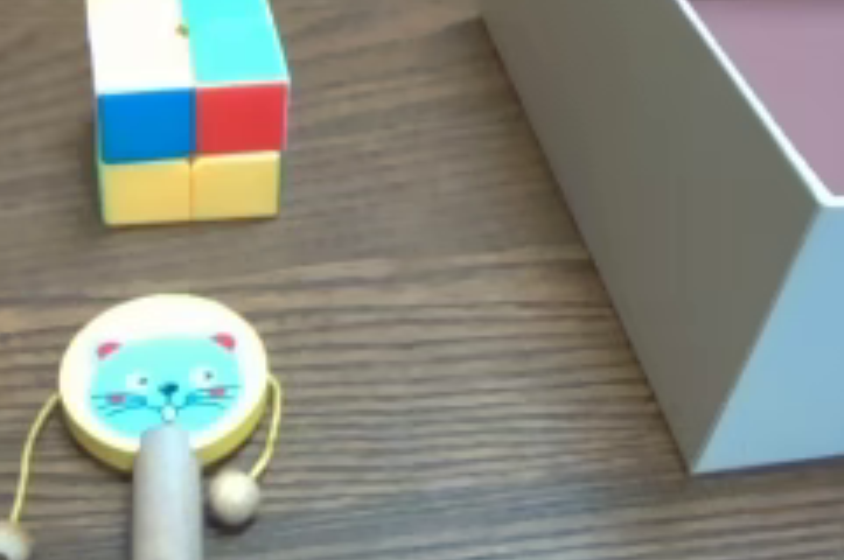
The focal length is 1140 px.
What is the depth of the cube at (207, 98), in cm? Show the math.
Actual size ≈ 4.9 cm
Opposite edges: (96, 105), (289, 93)
Apparent size = sqrt((289 - 96)^2 + (105 - 93)^2) = 193 px
Distance = focal length * actual size / apparent size = 1140 * 4.9 / 193 = 28.9 cm
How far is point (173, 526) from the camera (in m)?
0.24
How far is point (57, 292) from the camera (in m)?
0.30
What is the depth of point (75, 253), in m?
0.31
